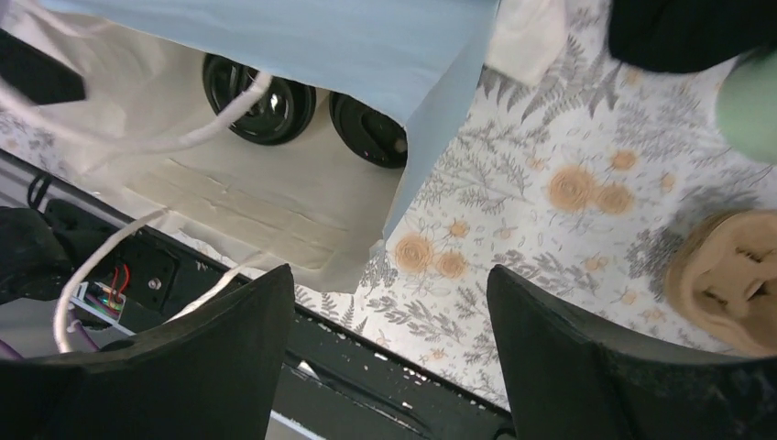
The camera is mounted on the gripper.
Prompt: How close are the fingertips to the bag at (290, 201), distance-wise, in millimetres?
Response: 162mm.

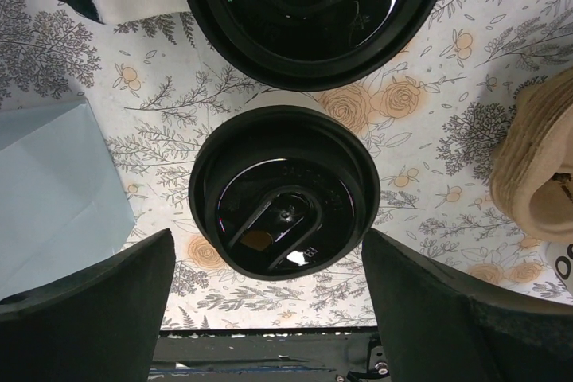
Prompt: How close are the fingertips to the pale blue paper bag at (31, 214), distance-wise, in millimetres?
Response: 135mm.

